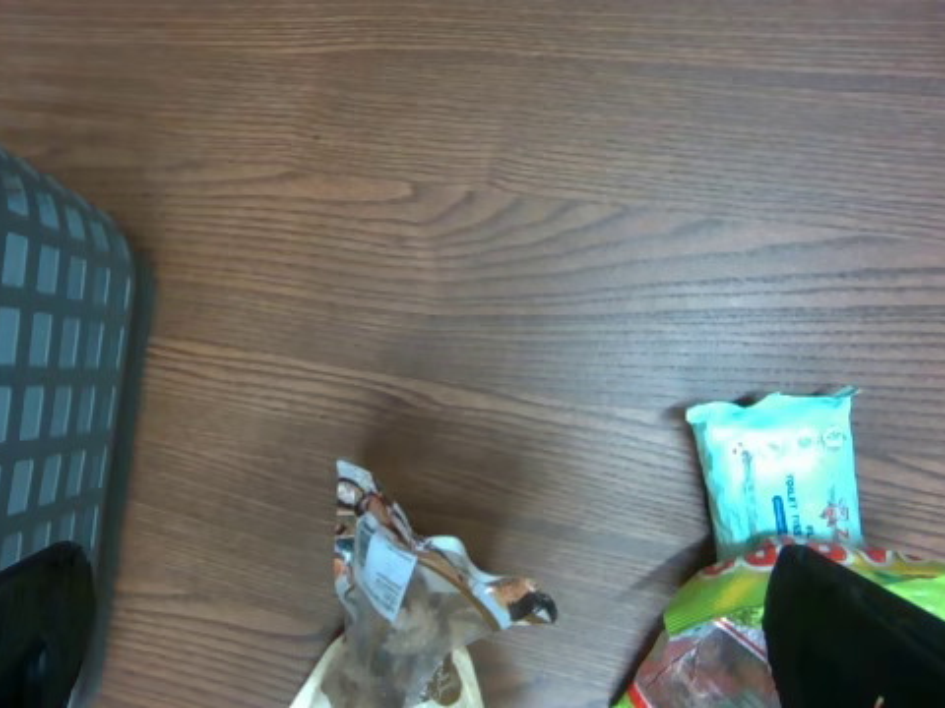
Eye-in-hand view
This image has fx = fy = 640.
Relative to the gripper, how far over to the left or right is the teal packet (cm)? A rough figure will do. Right: 18 cm.
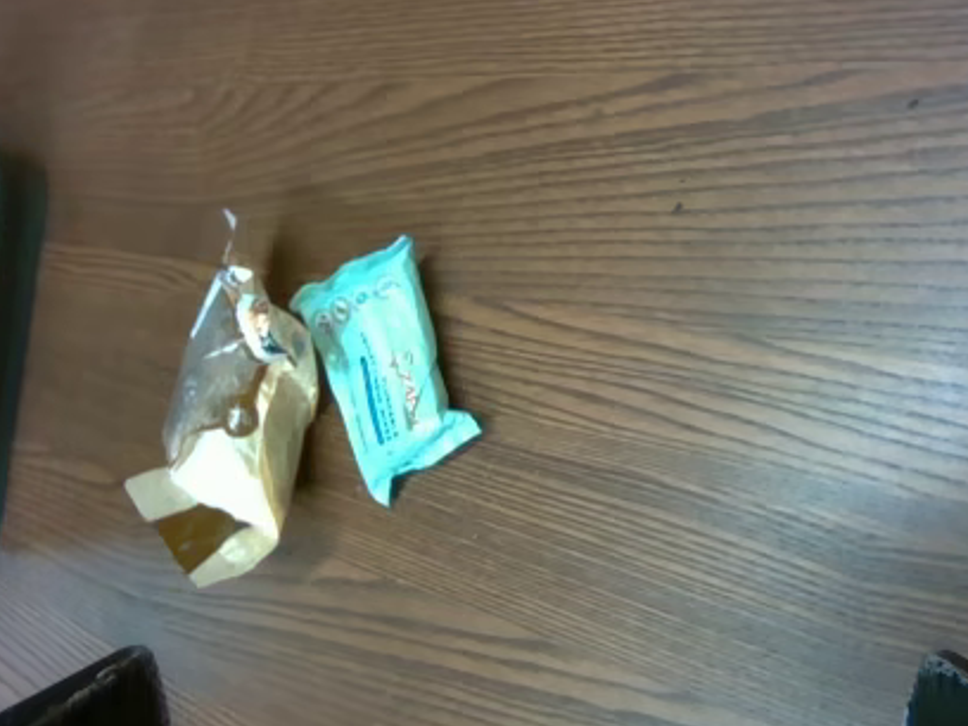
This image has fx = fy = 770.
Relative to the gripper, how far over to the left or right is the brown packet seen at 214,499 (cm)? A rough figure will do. Left: 18 cm.
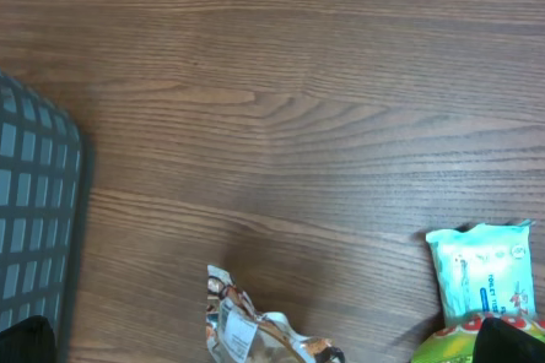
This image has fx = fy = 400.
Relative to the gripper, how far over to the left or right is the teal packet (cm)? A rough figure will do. Right: 18 cm.
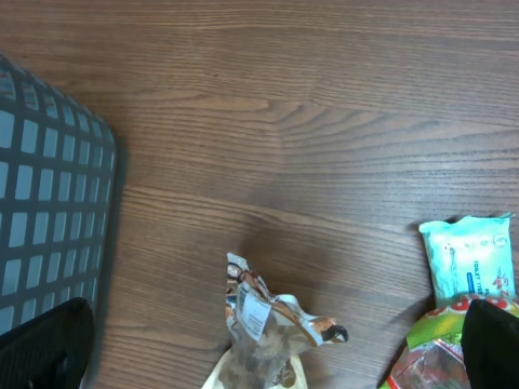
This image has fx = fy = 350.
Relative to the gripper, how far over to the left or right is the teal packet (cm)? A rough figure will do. Right: 18 cm.
